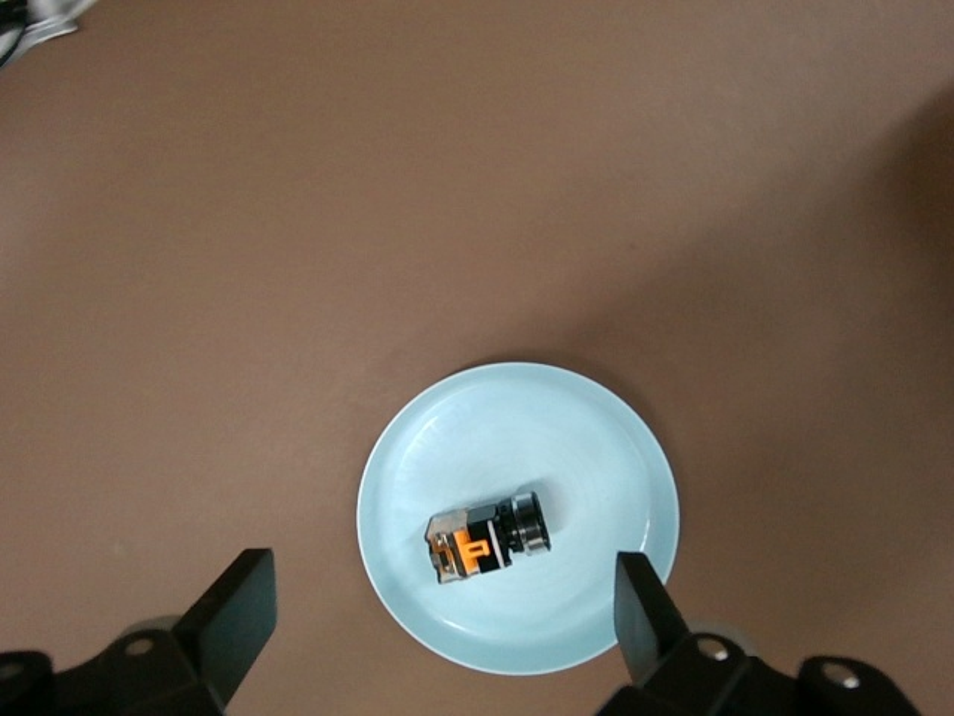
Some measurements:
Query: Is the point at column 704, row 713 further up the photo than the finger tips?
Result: No
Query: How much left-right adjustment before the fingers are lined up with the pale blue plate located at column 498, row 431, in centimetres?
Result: Right: 2.0 cm
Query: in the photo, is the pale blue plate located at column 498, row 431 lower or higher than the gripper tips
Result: Higher
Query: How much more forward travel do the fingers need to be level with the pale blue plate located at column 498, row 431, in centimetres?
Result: About 17.7 cm
